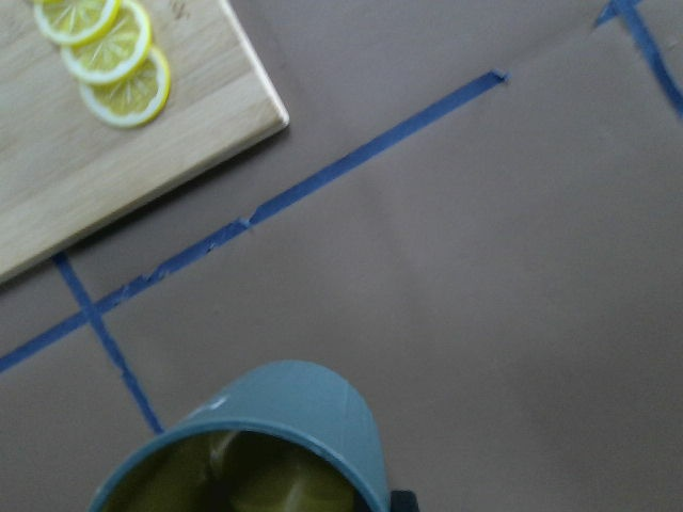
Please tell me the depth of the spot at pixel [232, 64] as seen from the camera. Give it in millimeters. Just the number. 304
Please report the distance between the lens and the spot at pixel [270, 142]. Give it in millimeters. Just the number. 321
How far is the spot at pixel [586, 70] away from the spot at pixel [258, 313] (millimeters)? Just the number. 255
